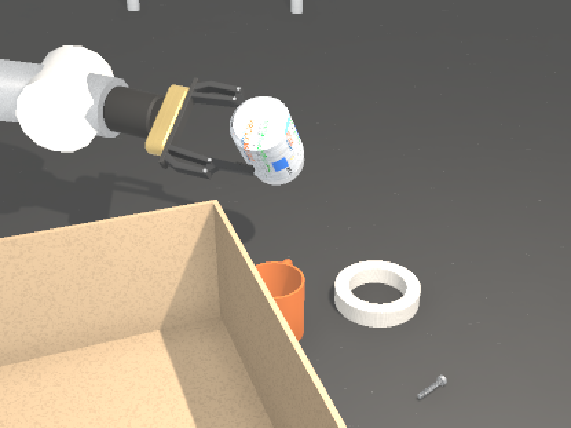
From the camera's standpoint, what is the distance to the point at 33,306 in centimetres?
96.0

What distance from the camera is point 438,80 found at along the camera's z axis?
1.69m

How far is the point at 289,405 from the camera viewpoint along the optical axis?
81.5 centimetres

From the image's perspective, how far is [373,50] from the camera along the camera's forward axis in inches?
71.87

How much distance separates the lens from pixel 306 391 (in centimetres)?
74.9

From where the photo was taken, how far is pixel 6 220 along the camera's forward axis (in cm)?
125.3

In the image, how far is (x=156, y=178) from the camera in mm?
1357

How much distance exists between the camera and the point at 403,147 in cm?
144.8

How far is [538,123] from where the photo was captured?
5.028ft

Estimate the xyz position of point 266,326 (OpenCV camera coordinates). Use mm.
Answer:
(-19, 114, 845)
